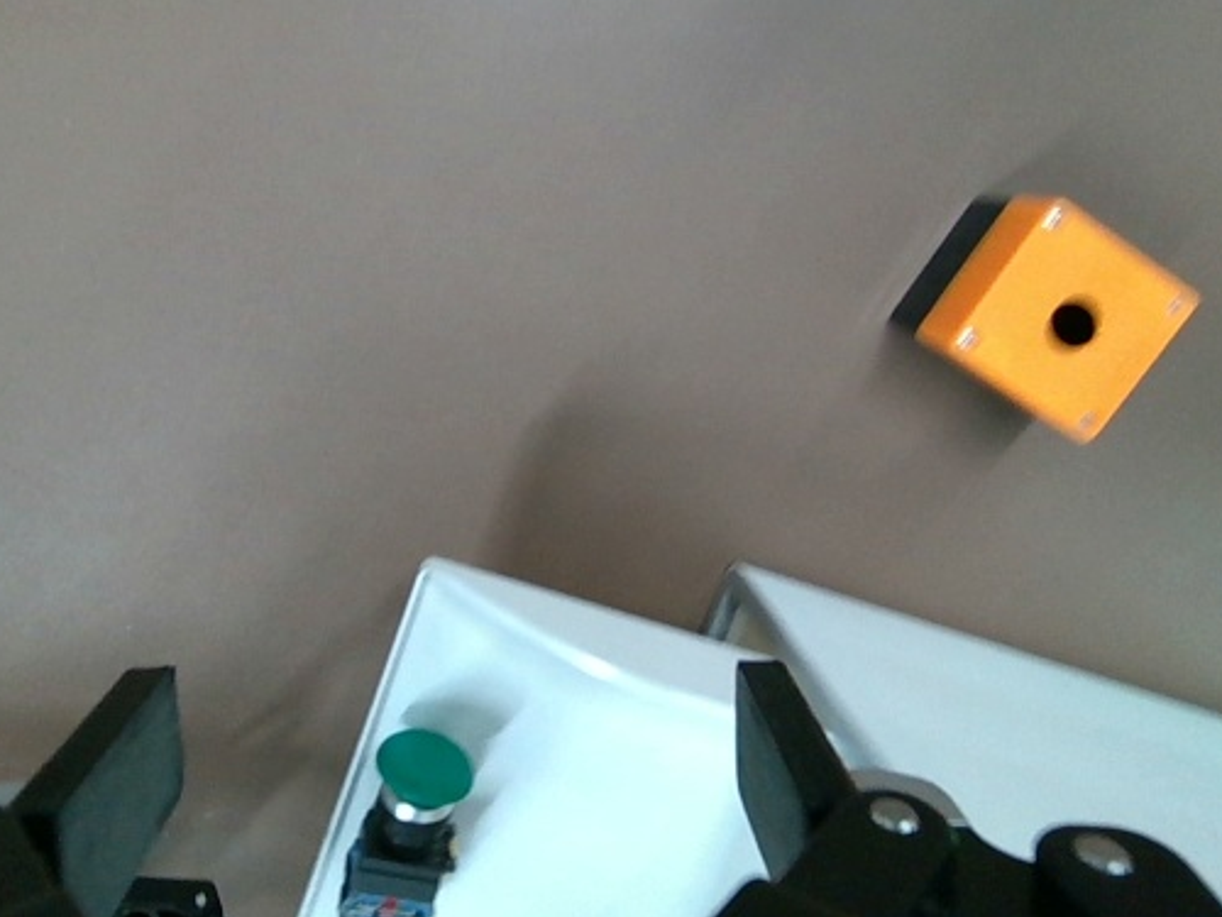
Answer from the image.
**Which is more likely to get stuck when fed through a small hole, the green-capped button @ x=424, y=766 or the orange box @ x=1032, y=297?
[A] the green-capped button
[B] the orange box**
B

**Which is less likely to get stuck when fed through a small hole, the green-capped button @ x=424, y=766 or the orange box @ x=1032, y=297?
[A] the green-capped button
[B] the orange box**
A

